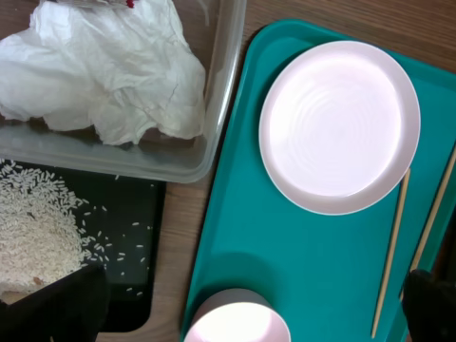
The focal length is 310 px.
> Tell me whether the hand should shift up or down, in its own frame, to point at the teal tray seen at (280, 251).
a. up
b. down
b
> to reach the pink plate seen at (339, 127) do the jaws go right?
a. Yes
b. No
a
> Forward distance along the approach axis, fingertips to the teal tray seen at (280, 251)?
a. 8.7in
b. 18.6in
a
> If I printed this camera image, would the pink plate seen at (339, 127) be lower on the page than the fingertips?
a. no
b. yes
a
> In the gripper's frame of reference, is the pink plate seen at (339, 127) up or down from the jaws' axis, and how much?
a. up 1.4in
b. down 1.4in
b
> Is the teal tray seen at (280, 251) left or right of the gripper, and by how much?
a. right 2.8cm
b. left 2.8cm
a
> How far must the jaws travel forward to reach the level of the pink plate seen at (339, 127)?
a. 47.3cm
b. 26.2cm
b
